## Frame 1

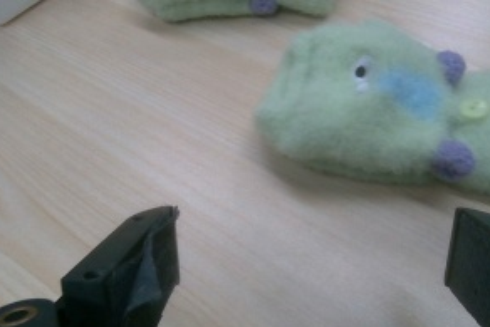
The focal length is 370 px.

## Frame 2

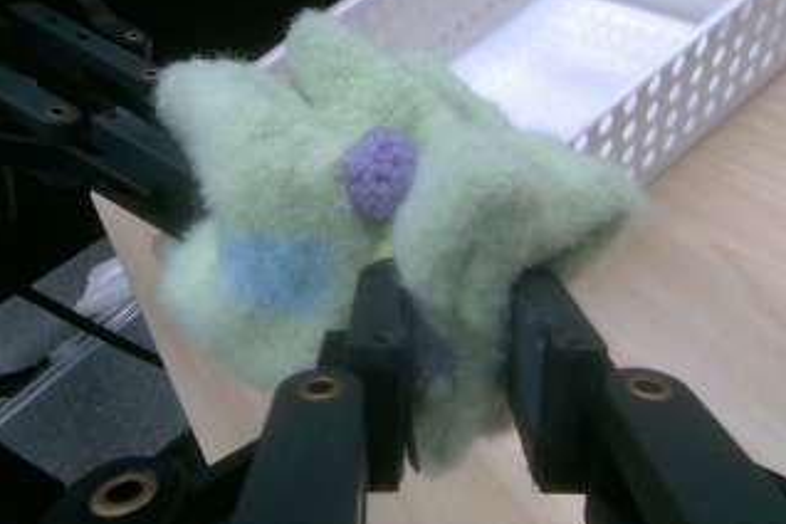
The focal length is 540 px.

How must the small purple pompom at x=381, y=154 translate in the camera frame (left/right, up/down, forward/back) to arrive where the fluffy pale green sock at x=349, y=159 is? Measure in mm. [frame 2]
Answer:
6 mm left / 1 mm down / 1 mm forward
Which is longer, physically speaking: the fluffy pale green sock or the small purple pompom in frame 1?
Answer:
The fluffy pale green sock
